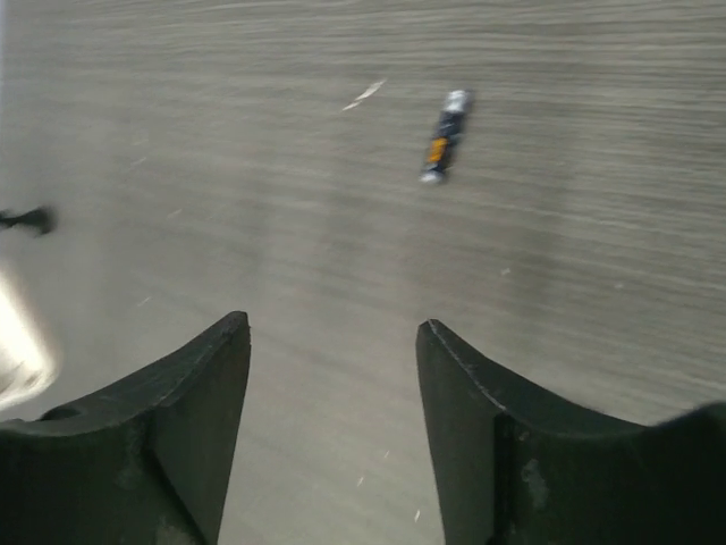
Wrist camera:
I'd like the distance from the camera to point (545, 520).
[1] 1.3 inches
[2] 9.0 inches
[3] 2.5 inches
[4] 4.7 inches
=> 3
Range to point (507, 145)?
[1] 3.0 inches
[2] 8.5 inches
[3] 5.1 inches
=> 2
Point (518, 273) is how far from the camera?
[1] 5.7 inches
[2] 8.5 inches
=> 2
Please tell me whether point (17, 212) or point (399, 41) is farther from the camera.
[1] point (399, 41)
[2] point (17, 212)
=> 2
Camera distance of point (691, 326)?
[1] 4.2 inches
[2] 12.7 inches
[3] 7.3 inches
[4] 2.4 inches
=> 3
